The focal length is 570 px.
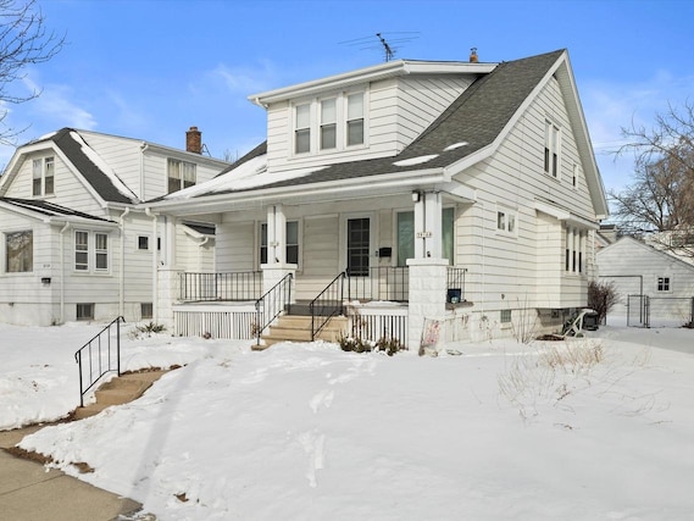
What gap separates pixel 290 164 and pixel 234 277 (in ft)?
12.8

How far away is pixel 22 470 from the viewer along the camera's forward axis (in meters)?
5.98

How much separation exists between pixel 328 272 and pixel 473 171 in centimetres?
462

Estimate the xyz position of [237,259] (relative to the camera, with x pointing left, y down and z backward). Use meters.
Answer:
(3.18, -0.04, -16.64)

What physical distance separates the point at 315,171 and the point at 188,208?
11.3 ft

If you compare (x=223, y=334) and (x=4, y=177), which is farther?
(x=4, y=177)

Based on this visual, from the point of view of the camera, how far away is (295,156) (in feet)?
49.1

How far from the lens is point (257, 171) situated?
16.2m

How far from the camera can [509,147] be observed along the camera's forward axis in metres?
14.1

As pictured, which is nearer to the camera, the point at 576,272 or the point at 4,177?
the point at 576,272

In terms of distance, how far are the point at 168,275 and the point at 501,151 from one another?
29.2ft

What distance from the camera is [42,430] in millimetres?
7209

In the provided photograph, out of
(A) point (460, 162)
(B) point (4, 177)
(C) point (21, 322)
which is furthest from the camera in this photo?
(B) point (4, 177)

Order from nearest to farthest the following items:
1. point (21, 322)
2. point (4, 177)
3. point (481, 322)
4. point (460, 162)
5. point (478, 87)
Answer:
point (460, 162) → point (481, 322) → point (478, 87) → point (21, 322) → point (4, 177)

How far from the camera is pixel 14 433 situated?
292 inches

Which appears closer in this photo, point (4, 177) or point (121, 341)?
point (121, 341)

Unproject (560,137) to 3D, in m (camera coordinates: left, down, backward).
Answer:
(-6.38, -3.69, -17.27)

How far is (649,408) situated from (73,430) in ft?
21.3

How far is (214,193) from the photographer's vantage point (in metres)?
14.2

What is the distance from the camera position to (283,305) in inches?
511

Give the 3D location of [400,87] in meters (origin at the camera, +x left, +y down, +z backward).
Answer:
(-1.28, -4.13, -13.74)

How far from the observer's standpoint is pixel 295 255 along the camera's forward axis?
15.5 metres

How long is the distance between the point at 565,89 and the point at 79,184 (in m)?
17.1
